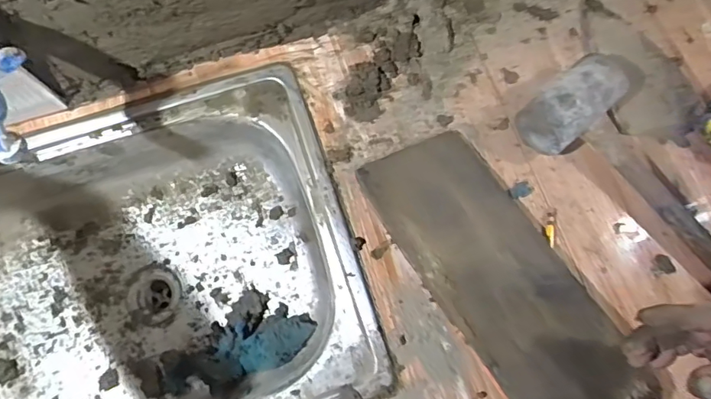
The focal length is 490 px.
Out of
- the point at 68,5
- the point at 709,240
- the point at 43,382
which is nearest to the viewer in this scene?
the point at 68,5

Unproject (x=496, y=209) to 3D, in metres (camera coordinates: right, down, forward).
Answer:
(0.150, 0.010, 0.522)

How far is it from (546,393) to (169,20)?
1.695 feet

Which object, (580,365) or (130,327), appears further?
(130,327)

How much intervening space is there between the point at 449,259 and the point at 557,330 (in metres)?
0.12

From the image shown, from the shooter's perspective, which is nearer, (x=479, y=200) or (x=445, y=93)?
(x=479, y=200)

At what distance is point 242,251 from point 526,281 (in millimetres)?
371

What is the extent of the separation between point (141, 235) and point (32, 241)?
144 mm

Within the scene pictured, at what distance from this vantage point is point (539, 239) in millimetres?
517

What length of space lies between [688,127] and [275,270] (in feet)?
1.72

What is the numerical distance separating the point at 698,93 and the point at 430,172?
0.35 m

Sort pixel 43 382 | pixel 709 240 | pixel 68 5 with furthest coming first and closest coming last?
pixel 43 382 > pixel 709 240 > pixel 68 5

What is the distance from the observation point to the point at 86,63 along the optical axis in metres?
0.53

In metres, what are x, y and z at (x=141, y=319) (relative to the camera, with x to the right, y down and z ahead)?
(-0.286, 0.159, 0.653)

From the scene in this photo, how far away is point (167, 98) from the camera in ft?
1.87

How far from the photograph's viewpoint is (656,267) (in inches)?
21.63

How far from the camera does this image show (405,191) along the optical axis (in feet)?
1.61

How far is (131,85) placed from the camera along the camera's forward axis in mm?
579

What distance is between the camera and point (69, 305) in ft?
2.15

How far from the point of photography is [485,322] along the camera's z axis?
447 millimetres

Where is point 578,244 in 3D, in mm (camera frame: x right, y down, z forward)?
(248, 49, 549)

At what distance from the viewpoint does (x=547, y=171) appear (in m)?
0.57

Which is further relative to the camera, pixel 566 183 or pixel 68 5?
pixel 566 183
